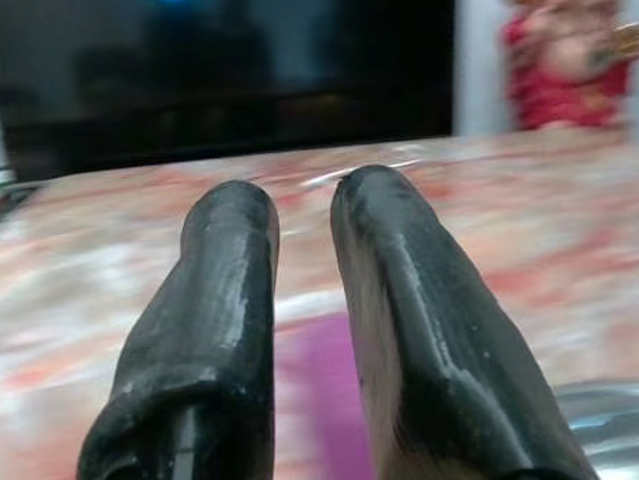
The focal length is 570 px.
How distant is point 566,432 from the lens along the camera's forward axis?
7.4 cm

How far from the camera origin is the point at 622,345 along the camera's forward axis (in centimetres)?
35.7

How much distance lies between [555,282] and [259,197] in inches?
15.72

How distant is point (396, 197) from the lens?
3.43 inches

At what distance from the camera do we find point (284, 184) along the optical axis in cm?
78.1

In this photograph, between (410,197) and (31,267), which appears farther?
(31,267)

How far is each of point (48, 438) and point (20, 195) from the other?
2.166 ft

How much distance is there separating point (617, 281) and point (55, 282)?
0.474 metres

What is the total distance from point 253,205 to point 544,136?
93.1 centimetres

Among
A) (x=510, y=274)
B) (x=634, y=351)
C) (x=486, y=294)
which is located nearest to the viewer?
(x=486, y=294)

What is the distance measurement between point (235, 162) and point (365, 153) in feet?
0.674

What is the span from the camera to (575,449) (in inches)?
2.85

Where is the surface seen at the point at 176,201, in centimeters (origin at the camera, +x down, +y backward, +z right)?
(-5.2, -75.9, -19.5)

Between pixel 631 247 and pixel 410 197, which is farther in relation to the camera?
pixel 631 247

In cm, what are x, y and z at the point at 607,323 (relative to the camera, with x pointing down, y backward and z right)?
(5.5, -38.2, 18.9)

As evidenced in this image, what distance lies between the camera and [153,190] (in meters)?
0.814

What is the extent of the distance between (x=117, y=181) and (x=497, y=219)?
0.568 m

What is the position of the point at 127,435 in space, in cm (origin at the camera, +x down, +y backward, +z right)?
(2.4, -6.6, -2.3)

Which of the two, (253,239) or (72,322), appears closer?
(253,239)

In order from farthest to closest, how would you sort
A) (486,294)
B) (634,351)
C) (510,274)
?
(510,274) → (634,351) → (486,294)

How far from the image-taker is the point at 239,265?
0.232 ft

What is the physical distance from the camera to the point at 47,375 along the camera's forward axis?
0.367 metres

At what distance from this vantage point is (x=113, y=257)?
558mm
